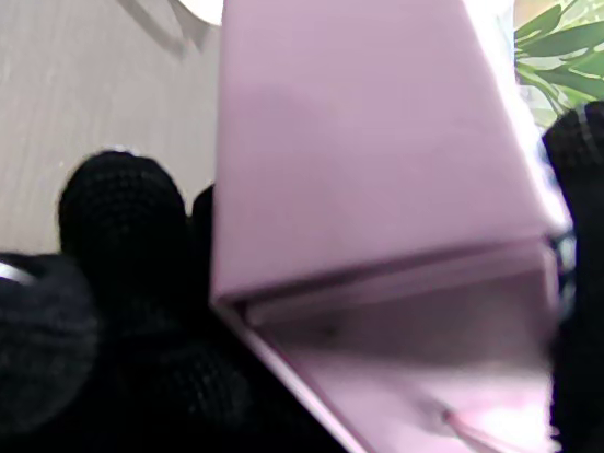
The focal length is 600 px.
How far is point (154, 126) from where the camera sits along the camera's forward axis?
0.361 metres

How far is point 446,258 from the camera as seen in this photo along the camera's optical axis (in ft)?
0.217

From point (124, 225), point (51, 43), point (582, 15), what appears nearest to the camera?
point (124, 225)

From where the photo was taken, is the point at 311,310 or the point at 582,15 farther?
the point at 582,15

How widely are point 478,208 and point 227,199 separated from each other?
2.9 centimetres

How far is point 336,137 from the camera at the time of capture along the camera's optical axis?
0.077 metres

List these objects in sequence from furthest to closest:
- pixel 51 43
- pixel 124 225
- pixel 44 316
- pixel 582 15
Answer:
pixel 582 15 → pixel 51 43 → pixel 124 225 → pixel 44 316

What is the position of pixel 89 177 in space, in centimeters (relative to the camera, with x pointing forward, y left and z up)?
(8.2, 3.0, 0.7)

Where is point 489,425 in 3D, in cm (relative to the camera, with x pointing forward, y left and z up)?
(9.2, -2.7, -2.9)

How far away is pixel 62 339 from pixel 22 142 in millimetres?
214

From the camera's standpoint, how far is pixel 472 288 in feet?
0.223

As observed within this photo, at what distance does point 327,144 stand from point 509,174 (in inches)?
0.82

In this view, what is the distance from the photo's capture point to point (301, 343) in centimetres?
7.3

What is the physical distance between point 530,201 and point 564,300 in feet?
0.042

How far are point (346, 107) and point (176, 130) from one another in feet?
1.066

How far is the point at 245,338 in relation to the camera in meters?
0.072

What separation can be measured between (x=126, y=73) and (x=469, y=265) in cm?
29.8

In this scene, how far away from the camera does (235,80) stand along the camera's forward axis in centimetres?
8.7

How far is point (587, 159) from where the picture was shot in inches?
3.31

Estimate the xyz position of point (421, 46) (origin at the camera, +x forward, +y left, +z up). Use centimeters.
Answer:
(8.3, -1.5, 2.3)

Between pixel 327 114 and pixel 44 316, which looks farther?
pixel 327 114

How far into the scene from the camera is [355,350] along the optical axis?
0.246 feet
